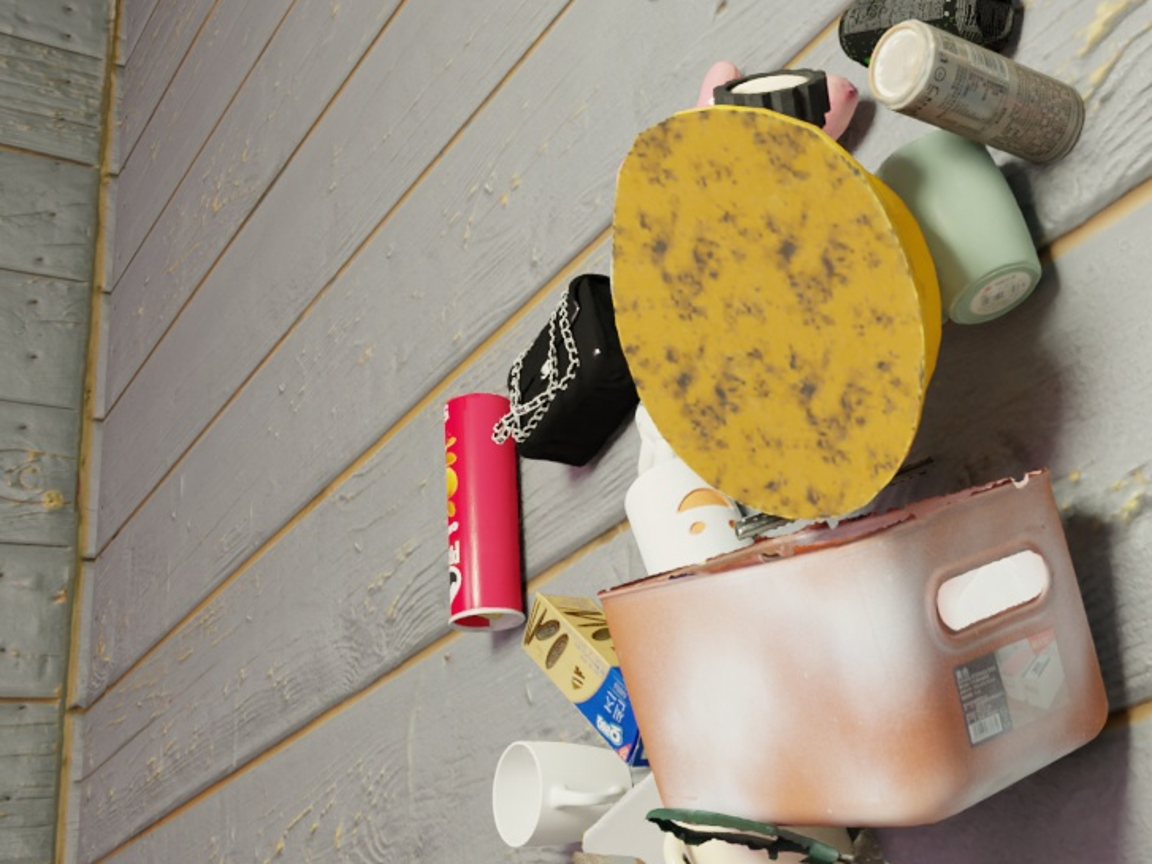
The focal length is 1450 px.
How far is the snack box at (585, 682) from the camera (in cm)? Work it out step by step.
Edges: (525, 626), (647, 763)
Actual size parallel to the image plane ≈ 14.9 cm
Size in the image = √((647 − 525)² + (763 − 626)²) = 183 px
Distance = focal length × actual size / size in the image = 1450 × 14.9 / 183 = 118.1 cm
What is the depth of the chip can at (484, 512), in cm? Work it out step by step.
Edges: (480, 392), (487, 630)
Actual size parallel to the image plane ≈ 22.8 cm
Size in the image = √((487 − 480)² + (630 − 392)²) = 238 px
Distance = focal length × actual size / size in the image = 1450 × 22.8 / 238 = 138.9 cm
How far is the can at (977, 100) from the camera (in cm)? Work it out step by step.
Edges: (873, 52), (1080, 136)
Actual size parallel to the image plane ≈ 13.5 cm
Size in the image = √((1080 − 873)² + (136 − 52)²) = 223 px
Distance = focal length × actual size / size in the image = 1450 × 13.5 / 223 = 87.8 cm
